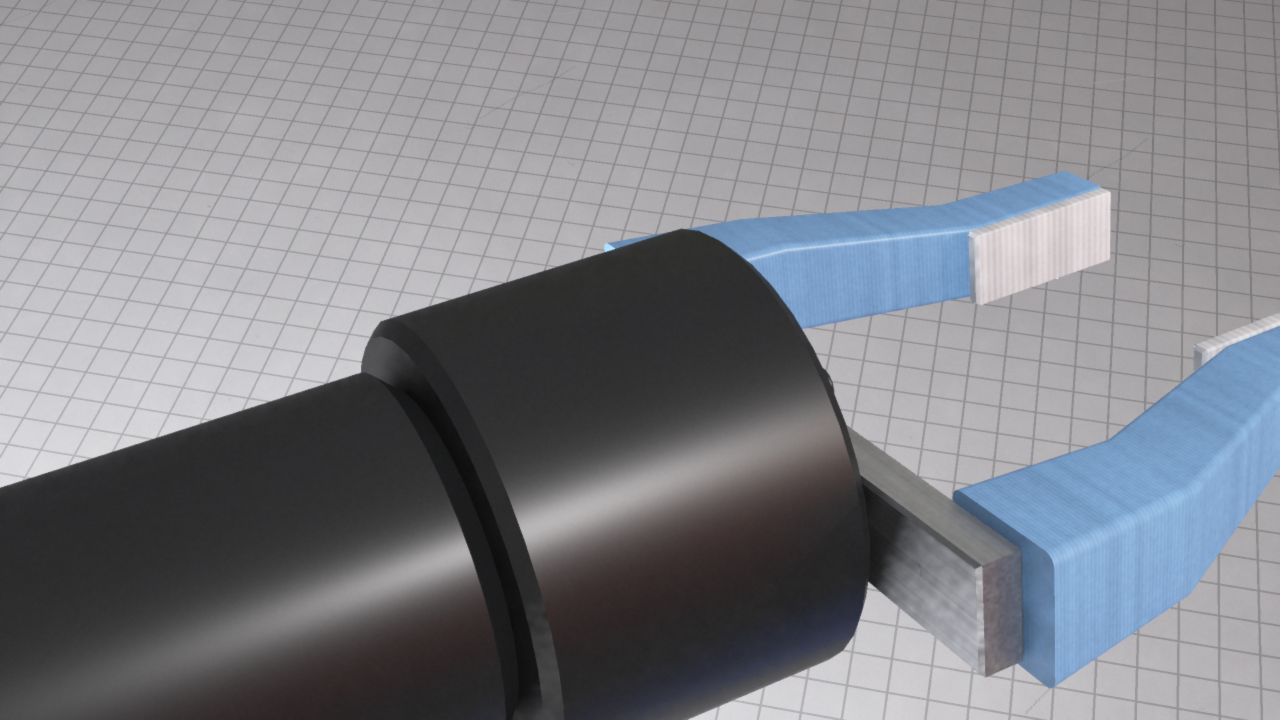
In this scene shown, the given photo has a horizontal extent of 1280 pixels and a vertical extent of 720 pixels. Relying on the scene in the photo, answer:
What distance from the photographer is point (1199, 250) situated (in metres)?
0.801

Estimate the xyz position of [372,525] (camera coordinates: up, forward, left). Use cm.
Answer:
(-1.7, 18.7, 2.8)

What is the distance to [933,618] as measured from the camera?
19.7 cm

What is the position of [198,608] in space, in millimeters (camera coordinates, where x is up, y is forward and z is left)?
(-25, 179, 45)

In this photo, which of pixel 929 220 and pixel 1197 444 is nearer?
pixel 1197 444

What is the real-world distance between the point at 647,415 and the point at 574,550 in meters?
0.017

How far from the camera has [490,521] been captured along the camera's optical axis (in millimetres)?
189

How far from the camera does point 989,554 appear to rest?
0.612 ft

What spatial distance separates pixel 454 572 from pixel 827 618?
46 millimetres

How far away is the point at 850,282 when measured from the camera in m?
0.267

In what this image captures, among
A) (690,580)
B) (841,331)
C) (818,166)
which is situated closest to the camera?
(690,580)

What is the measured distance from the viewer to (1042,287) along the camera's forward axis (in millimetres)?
786

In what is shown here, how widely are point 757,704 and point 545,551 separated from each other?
0.470 metres

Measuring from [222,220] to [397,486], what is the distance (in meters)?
0.659

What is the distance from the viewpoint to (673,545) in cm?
19.2

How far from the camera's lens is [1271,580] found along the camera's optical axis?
0.677 meters

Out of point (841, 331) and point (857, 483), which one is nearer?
point (857, 483)

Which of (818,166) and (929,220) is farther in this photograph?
(818,166)

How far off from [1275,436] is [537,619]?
93 mm

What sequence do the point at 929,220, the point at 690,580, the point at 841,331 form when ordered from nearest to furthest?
the point at 690,580
the point at 929,220
the point at 841,331

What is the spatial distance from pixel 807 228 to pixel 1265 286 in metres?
0.574

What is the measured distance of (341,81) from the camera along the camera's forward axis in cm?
89.1

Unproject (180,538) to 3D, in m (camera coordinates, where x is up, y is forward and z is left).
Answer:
(-0.018, 0.182, 0.047)
